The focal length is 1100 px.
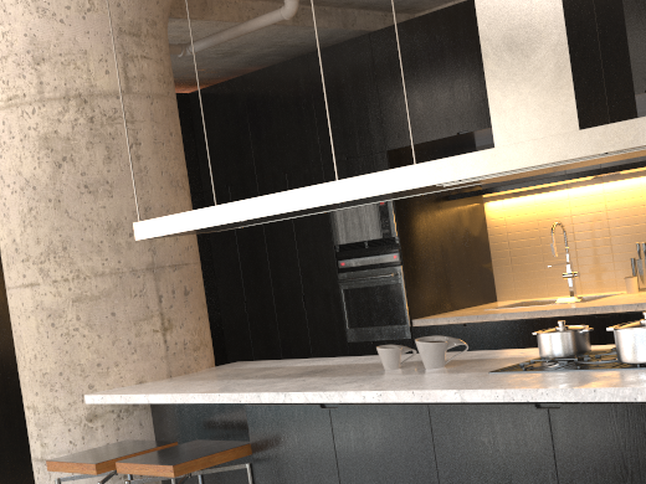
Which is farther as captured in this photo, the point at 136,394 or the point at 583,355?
the point at 136,394

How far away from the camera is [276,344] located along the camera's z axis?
29.4ft

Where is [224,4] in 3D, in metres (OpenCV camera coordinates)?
(-0.66, -1.61, 7.60)

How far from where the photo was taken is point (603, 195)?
7720mm

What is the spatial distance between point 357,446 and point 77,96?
8.77 feet

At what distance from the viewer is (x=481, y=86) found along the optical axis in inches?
282

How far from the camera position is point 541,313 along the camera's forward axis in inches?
276

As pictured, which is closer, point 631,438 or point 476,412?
point 631,438

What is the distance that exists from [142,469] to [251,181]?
14.3 feet

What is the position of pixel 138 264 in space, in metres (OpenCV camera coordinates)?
(-0.98, 0.13, 6.00)

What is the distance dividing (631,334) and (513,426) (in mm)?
519

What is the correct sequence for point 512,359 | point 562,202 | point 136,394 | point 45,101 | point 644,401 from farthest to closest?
point 562,202 > point 45,101 > point 136,394 > point 512,359 > point 644,401

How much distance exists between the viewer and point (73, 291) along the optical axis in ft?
19.5

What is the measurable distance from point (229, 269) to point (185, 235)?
3448 mm

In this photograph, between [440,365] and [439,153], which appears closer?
[440,365]

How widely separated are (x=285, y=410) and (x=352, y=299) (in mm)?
3684

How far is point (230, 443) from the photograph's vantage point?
16.6 feet

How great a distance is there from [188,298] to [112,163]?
85cm

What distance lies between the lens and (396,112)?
7.74 metres

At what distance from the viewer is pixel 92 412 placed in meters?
5.92

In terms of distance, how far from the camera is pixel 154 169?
20.1ft

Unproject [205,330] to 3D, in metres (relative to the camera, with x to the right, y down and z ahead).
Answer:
(-0.66, 0.51, 6.36)

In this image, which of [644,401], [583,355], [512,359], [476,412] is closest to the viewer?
[644,401]
